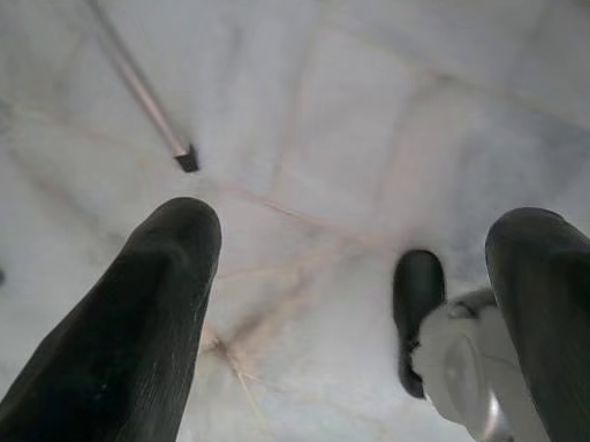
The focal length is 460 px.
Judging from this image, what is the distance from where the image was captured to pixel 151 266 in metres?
0.072

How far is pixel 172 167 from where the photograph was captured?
2.040 feet

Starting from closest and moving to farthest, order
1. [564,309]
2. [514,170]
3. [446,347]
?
[564,309]
[446,347]
[514,170]

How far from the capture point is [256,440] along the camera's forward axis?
0.620 meters

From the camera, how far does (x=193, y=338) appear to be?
85 mm

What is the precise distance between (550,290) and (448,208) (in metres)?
0.531

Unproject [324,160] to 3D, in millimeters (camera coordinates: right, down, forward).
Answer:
(39, -78, 598)

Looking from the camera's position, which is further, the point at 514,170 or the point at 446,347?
the point at 514,170

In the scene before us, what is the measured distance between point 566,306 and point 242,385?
0.598 meters

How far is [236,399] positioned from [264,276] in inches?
6.60

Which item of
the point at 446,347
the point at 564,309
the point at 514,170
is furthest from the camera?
the point at 514,170

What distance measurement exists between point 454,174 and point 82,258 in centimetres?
51.0

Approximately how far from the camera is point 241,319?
61.8cm

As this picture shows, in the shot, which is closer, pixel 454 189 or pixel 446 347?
pixel 446 347

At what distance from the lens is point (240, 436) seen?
0.623 metres

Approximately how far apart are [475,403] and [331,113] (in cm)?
41.7

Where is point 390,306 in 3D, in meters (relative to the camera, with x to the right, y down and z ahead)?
(0.122, 0.110, 0.592)

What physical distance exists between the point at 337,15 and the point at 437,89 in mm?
161

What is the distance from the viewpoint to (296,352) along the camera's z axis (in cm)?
61.0

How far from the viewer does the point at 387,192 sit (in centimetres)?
58.9

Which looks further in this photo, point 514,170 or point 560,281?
point 514,170

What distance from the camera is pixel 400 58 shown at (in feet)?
1.910

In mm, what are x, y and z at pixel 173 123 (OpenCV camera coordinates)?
(-159, -128, 617)
